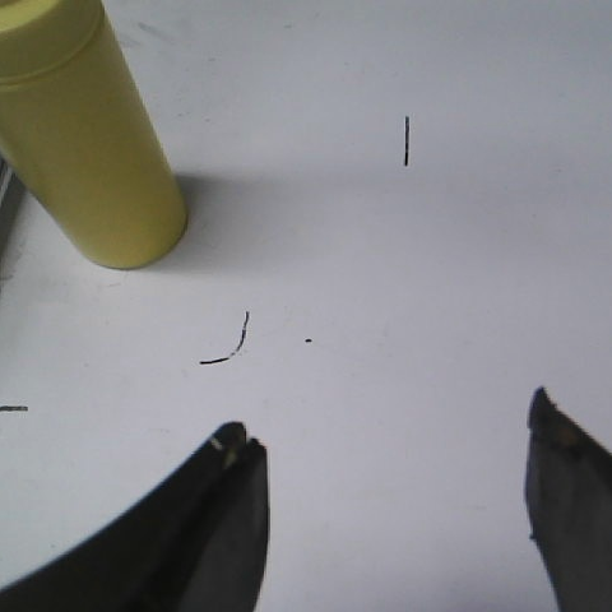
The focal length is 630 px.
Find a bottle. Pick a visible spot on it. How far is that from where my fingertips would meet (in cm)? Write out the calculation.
Where the fingertips would meet: pixel (397, 463), depth ≈ 11.7 cm
Bottle: pixel (60, 109), depth ≈ 23.5 cm
Ahead = object depth - fingertip depth = 23.5 - 11.7 = 11.8 cm
Right of the fingertips ≈ -12.2 cm
Down from the fingertips ≈ -10.0 cm
Straight-line distance = sqrt(ahead^2 + right^2 + down^2) = sqrt(11.8^2 + (-12.2)^2 + (-10.0)^2) = 19.7 cm
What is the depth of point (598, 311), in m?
0.355
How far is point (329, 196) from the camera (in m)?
0.378
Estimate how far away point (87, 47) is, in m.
0.226
